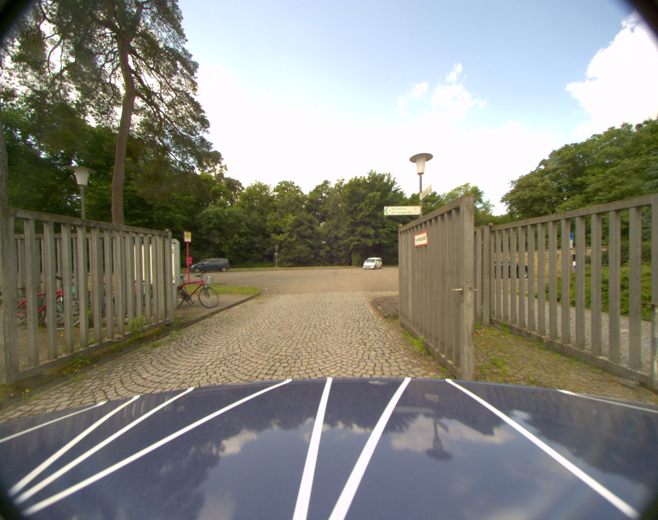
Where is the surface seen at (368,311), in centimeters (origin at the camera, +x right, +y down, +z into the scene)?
(124, 156, 741)

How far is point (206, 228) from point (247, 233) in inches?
348

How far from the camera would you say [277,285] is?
16.3 metres

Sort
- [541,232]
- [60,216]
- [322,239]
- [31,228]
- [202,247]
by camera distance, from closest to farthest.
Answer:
[31,228]
[541,232]
[60,216]
[202,247]
[322,239]

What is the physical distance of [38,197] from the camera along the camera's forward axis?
24.1 m

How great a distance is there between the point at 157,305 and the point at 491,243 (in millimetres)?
7386

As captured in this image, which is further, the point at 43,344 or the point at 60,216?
the point at 60,216

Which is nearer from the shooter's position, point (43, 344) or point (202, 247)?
point (43, 344)

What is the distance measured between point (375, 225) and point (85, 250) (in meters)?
41.3

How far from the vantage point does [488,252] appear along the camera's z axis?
493 centimetres

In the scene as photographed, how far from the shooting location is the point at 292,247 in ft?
147

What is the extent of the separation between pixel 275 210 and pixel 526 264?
55.4m

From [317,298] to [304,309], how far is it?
2099mm

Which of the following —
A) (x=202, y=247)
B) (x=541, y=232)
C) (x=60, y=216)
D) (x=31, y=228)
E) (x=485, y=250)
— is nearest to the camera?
(x=31, y=228)

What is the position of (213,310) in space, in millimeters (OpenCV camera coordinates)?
(-3820, 1558, 7533)

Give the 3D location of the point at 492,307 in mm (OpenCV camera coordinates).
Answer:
(3508, 971, 4992)

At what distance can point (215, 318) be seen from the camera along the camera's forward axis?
7.17m

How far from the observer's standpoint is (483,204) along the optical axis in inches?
2377

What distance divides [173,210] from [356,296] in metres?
34.0

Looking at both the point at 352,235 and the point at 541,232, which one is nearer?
the point at 541,232

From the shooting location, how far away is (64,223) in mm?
26405

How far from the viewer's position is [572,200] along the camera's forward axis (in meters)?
33.6

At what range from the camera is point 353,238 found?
145 feet
